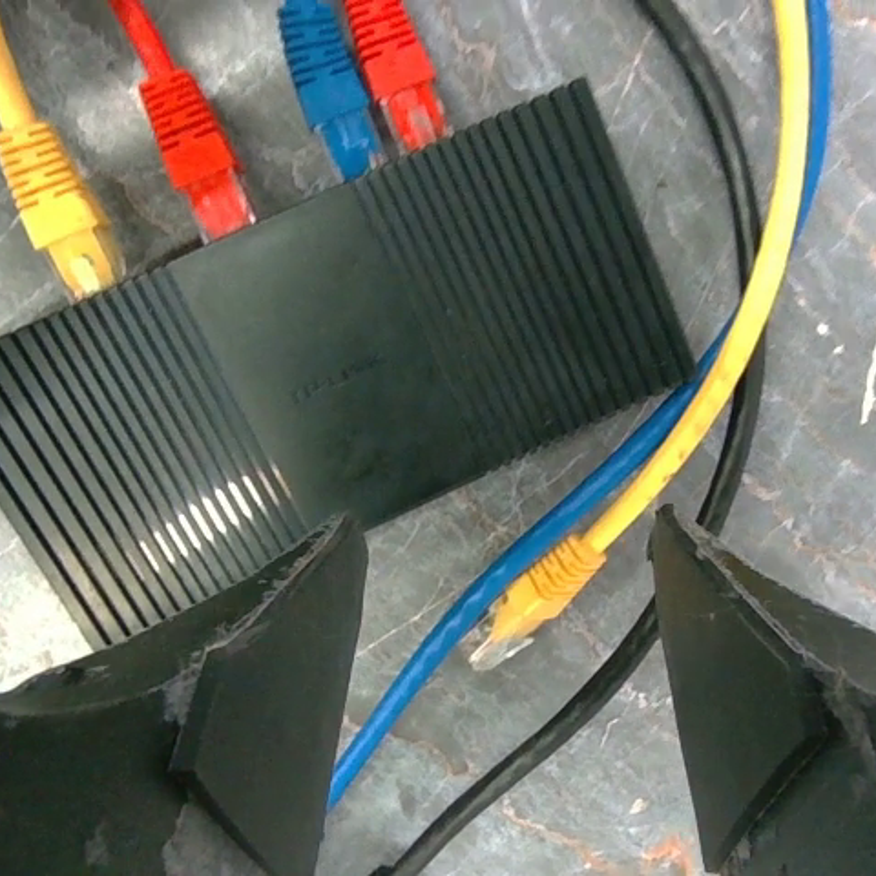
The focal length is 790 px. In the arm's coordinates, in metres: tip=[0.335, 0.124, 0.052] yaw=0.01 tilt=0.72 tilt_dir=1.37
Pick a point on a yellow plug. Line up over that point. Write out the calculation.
Yellow plug: pixel (66, 219)
Where the gripper would land: (477, 474)
Error right in the image ≈ -0.081 m
Error up in the image ≈ 0.059 m
Image right, in the arm's axes = (cos(yaw), sin(yaw)) = (cos(0.01), sin(0.01)) = (1.000, 0.010)
Image up, in the arm's axes = (-sin(yaw), cos(yaw)) = (-0.010, 1.000)
Move = error right × image right + error up × image up = -0.081 × (1.000, 0.010) + 0.059 × (-0.010, 1.000) = (-0.082, 0.058) m
Target = tip + move = (0.335, 0.124) + (-0.082, 0.058) = (0.253, 0.182) m
Length of the move = √((-0.082)² + 0.058²) = 0.100 m
Lined up before the move (within 0.02 m)? 0.100 ≥ 0.02, so no
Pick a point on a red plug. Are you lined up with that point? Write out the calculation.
Red plug: pixel (393, 55)
Where the gripper would land: (477, 474)
Error right in the image ≈ -0.017 m
Error up in the image ≈ 0.091 m
Image right, in the arm's axes = (cos(yaw), sin(yaw)) = (cos(0.01), sin(0.01)) = (1.000, 0.010)
Image up, in the arm's axes = (-sin(yaw), cos(yaw)) = (-0.010, 1.000)
Move = error right × image right + error up × image up = -0.017 × (1.000, 0.010) + 0.091 × (-0.010, 1.000) = (-0.018, 0.091) m
Target = tip + move = (0.335, 0.124) + (-0.018, 0.091) = (0.317, 0.215) m
Length of the move = √((-0.018)² + 0.091²) = 0.093 m
Lined up (within 0.02 m)? 0.093 ≥ 0.02, so no
